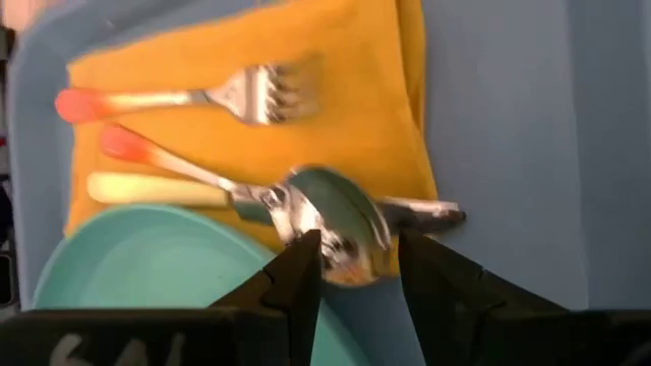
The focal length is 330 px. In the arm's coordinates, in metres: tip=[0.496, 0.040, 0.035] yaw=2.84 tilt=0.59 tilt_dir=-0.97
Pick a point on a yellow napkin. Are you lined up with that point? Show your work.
Yellow napkin: at (360, 138)
Where the gripper would land: (362, 238)
Gap right in the picture: about -0.006 m
Gap up in the picture: about 0.036 m
Picture right, in the arm's axes = (cos(yaw), sin(yaw)) = (cos(2.84), sin(2.84)) = (-0.955, 0.297)
Picture up, in the arm's axes = (-sin(yaw), cos(yaw)) = (-0.297, -0.955)
Move = gap right * picture right + gap up * picture up = -0.006 * (-0.955, 0.297) + 0.036 * (-0.297, -0.955) = (-0.005, -0.036) m
New position = tip + move = (0.496, 0.040) + (-0.005, -0.036) = (0.491, 0.004) m
Distance to move = sqrt((-0.005)^2 + (-0.036)^2) = 0.036 m
Lined up (within 0.02 m)? 0.036 >= 0.02, so no
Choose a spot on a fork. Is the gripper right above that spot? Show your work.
Fork: at (265, 95)
Where the gripper would land: (362, 238)
Gap right in the picture: about -0.052 m
Gap up in the picture: about 0.058 m
Picture right, in the arm's axes = (cos(yaw), sin(yaw)) = (cos(2.84), sin(2.84)) = (-0.955, 0.297)
Picture up, in the arm's axes = (-sin(yaw), cos(yaw)) = (-0.297, -0.955)
Move = gap right * picture right + gap up * picture up = -0.052 * (-0.955, 0.297) + 0.058 * (-0.297, -0.955) = (0.032, -0.071) m
New position = tip + move = (0.496, 0.040) + (0.032, -0.071) = (0.528, -0.031) m
Distance to move = sqrt(0.032^2 + (-0.071)^2) = 0.078 m
Lined up (within 0.02 m)? 0.078 >= 0.02, so no
